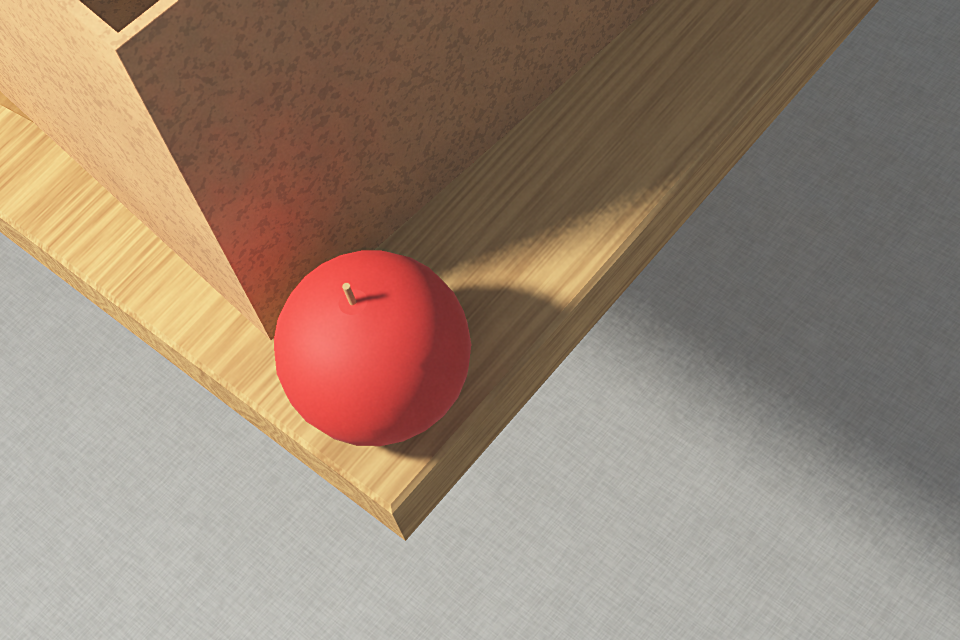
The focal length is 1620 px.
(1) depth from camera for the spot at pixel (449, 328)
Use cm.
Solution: I'd say 54.4 cm.
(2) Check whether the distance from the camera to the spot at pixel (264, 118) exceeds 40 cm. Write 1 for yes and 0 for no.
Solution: 1
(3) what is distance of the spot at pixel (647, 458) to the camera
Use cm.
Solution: The camera is 128.0 cm from the spot at pixel (647, 458).
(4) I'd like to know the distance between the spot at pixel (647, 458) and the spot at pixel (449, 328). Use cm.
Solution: Estimated: 75.8 cm.
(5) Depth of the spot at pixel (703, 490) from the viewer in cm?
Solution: Depth: 126.0 cm.
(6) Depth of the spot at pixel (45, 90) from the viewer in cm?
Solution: Close to 60.2 cm.
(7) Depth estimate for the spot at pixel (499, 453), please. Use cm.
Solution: The spot at pixel (499, 453) sits about 130.3 cm away.
